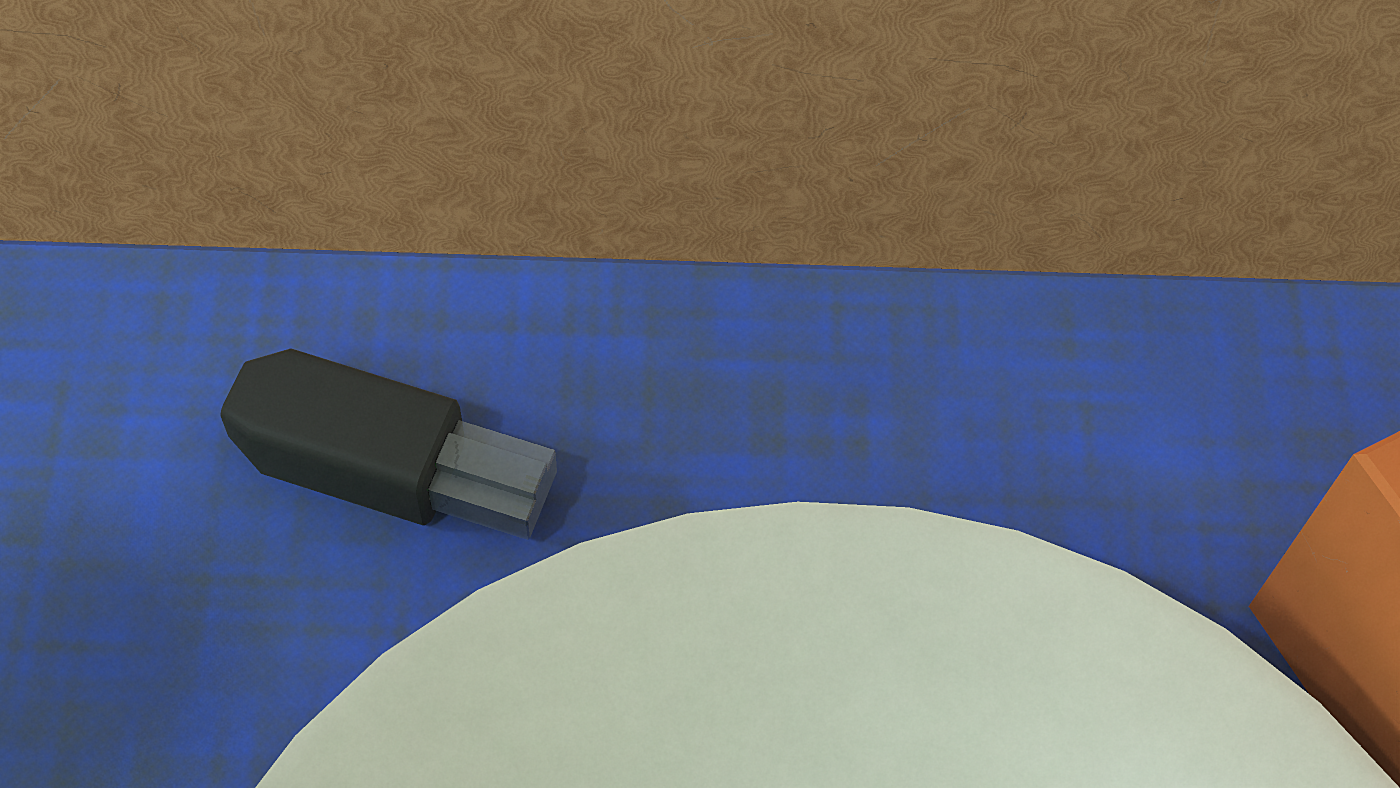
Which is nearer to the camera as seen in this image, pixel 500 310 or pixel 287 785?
pixel 287 785

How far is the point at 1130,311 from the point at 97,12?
564 millimetres

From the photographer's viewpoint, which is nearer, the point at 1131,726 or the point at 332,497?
the point at 1131,726

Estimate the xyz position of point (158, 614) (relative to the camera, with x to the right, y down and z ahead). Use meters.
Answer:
(-0.076, 0.031, 0.291)

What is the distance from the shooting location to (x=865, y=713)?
10.91 inches

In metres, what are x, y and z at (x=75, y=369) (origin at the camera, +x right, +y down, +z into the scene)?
(-0.093, -0.004, 0.309)

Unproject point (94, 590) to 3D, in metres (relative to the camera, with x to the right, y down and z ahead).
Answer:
(-0.085, 0.028, 0.293)

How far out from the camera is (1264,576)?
11.77 inches

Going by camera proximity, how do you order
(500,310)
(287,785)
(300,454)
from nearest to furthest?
(287,785) < (300,454) < (500,310)

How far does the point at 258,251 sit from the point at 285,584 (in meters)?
0.06

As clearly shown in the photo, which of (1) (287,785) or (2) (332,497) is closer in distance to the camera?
(1) (287,785)

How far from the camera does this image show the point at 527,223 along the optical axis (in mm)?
906

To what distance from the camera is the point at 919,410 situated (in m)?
0.31

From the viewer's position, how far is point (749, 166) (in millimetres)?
865

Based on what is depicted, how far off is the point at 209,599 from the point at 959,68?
560mm

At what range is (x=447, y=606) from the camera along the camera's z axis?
293 millimetres

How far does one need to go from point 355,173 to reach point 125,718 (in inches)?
24.00

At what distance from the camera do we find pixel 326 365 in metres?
0.29

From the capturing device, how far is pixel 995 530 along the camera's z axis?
0.28 metres

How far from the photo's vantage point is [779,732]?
0.28m

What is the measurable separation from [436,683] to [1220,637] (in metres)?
0.10

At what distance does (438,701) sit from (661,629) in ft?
0.10

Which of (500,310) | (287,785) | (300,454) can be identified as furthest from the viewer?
(500,310)
